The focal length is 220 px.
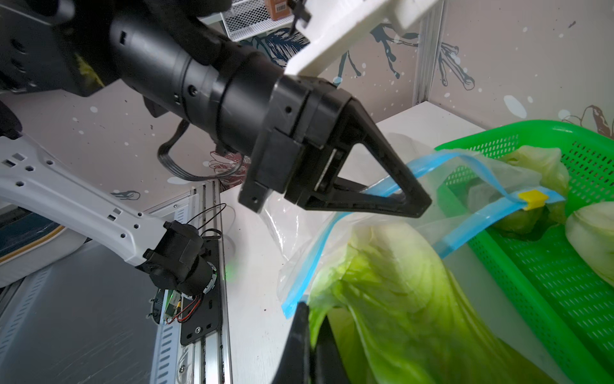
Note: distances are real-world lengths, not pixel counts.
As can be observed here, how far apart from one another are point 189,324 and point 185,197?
371 mm

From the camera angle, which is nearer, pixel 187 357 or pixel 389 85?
pixel 187 357

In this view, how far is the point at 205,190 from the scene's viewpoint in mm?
660

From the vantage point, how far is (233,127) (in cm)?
12.9

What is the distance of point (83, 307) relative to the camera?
1.559 ft

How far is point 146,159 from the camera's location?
57.7 cm

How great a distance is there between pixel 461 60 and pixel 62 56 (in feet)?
2.574

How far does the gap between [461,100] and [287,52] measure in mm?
522

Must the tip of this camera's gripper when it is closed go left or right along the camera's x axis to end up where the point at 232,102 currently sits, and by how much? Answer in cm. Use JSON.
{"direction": "left", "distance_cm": 4.4}

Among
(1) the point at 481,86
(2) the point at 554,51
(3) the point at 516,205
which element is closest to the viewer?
(3) the point at 516,205

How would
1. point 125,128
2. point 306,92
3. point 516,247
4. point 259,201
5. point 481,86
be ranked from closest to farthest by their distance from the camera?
point 306,92
point 259,201
point 516,247
point 125,128
point 481,86

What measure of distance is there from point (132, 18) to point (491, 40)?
711mm

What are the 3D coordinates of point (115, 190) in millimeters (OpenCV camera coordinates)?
(-536, 3, 598)

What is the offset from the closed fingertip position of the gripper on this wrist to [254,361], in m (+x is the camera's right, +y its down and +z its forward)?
(-0.085, 0.202, 0.244)

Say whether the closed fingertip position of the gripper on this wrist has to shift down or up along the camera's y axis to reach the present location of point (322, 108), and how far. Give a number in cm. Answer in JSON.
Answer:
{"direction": "up", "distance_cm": 8.4}

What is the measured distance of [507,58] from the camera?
19.71 inches

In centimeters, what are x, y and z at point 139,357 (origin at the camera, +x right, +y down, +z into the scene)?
(-29.7, 27.6, 37.9)

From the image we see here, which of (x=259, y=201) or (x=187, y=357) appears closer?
(x=259, y=201)

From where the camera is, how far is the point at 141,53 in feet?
0.406

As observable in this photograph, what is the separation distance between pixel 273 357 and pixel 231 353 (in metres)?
0.076

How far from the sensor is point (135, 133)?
0.536 metres

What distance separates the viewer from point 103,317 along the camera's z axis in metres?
0.447

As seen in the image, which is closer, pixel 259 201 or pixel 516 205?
pixel 259 201

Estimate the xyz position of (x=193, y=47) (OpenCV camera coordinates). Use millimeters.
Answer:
(-61, -70, 114)

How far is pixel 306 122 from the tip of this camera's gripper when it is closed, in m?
0.079

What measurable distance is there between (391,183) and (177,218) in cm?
62.7

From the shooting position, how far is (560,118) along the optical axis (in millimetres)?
451
